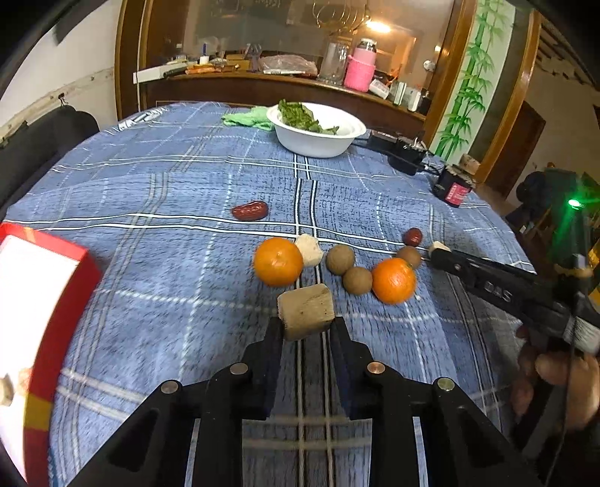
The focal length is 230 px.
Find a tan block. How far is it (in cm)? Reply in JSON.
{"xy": [305, 310], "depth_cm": 11.2}
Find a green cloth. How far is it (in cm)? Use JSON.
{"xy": [257, 119], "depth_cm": 36.9}
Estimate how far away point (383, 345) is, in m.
0.142
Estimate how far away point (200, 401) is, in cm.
6.6
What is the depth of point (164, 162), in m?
0.245
